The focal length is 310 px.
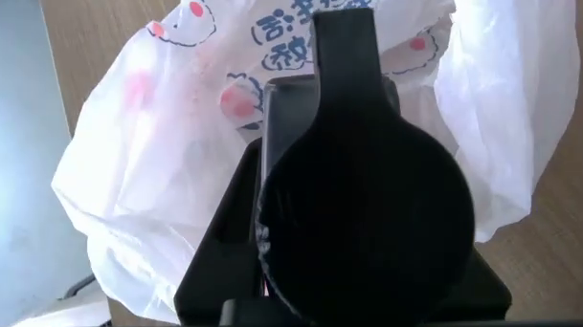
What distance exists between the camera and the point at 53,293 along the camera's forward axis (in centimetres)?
97.1

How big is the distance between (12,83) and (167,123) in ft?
5.447

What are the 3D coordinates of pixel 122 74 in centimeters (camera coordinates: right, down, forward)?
(-10.3, -5.5, 19.0)

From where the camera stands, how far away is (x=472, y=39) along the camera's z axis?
14.9 centimetres

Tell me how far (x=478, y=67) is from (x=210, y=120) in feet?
0.549

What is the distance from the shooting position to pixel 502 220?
0.526 ft

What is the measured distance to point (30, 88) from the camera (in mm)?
1346

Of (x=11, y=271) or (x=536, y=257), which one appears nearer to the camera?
(x=536, y=257)

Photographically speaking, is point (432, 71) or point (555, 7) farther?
point (432, 71)

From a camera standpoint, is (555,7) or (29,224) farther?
(29,224)

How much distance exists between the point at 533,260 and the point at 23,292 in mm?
1310

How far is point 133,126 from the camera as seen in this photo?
0.186 m

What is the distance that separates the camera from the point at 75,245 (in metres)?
1.032

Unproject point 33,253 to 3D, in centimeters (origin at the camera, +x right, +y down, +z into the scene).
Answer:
(-85.1, 30.0, 102.9)

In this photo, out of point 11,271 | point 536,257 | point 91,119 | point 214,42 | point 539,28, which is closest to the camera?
point 539,28

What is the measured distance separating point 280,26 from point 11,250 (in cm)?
128.0

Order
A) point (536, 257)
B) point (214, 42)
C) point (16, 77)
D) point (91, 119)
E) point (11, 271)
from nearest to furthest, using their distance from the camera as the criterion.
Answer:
1. point (91, 119)
2. point (536, 257)
3. point (214, 42)
4. point (11, 271)
5. point (16, 77)

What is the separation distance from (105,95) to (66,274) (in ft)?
3.571

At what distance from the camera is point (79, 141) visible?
157mm

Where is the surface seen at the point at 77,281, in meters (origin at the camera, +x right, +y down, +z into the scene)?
(-0.674, 0.372, 0.980)

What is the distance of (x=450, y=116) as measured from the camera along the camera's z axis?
0.195 m

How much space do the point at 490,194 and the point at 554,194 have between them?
0.086 meters

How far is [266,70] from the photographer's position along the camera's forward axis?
0.261 m
